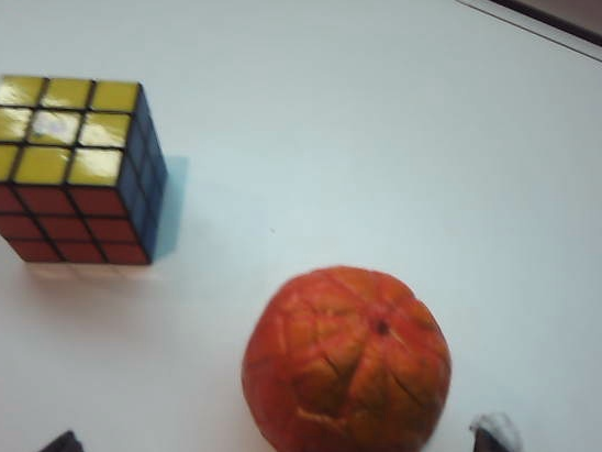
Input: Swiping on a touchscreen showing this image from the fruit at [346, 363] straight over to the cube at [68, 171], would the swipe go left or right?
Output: Left
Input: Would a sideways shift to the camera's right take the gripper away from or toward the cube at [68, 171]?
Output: Away from
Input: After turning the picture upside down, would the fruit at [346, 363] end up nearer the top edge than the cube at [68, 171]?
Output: Yes
